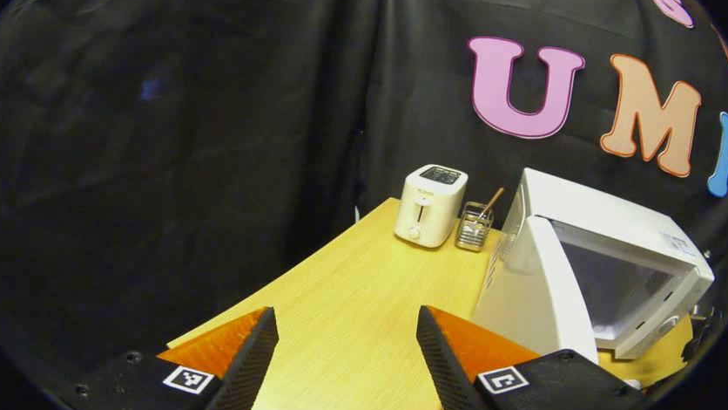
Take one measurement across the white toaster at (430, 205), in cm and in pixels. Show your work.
True size ≈ 13.6 cm
Edge pixels: (400, 197), (458, 213)
Size in the image = √((458 - 400)² + (213 - 197)²) = 60 px
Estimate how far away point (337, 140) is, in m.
0.80
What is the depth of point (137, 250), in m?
0.36
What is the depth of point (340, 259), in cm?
53.9
